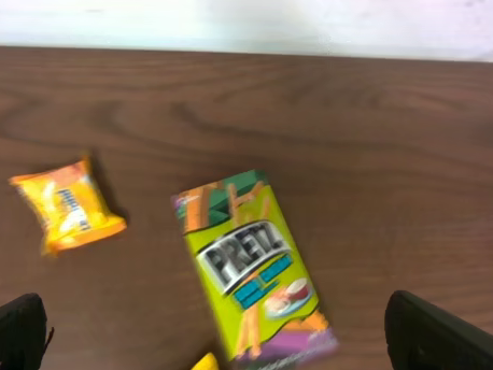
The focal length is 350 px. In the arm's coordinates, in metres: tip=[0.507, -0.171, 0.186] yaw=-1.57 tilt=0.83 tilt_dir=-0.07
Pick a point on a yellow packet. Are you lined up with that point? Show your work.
Yellow packet: pixel (60, 193)
Spot straight below the gripper: (191, 332)
Offset right in the image: about -0.105 m
Offset up in the image: about 0.099 m
Image right, in the arm's axes = (cos(yaw), sin(yaw)) = (cos(-1.57), sin(-1.57)) = (0.001, -1.000)
Image up, in the arm's axes = (-sin(yaw), cos(yaw)) = (1.000, 0.001)
Move = offset right * image right + offset up * image up = -0.105 * (0.001, -1.000) + 0.099 * (1.000, 0.001) = (0.099, 0.105) m
Goal = tip + move = (0.507, -0.171) + (0.099, 0.105) = (0.606, -0.066) m
Length of the move = sqrt(0.099^2 + 0.105^2) = 0.144 m
Lined up (within 0.02 m)? 0.144 >= 0.02, so no
